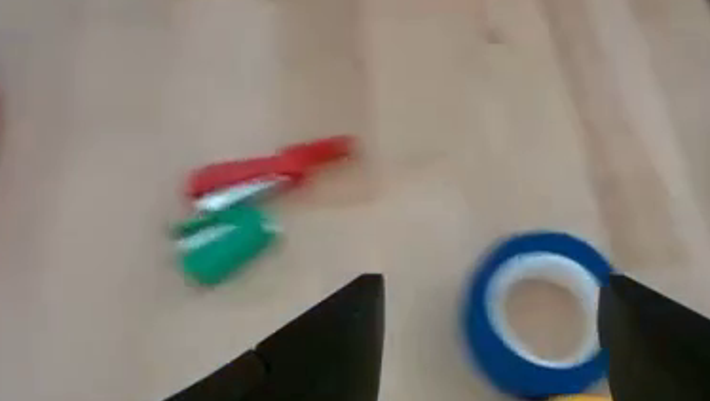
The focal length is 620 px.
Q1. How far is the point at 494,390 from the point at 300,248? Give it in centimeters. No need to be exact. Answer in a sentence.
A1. My estimate is 10 cm.

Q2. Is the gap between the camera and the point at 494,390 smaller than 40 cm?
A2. Yes.

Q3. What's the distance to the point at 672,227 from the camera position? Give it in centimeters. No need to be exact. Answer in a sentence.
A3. That's 26 cm.

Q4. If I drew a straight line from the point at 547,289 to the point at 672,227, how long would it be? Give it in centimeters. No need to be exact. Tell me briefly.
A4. 7 cm

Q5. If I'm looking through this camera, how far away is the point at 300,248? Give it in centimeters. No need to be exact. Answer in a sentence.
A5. It's about 27 cm away.

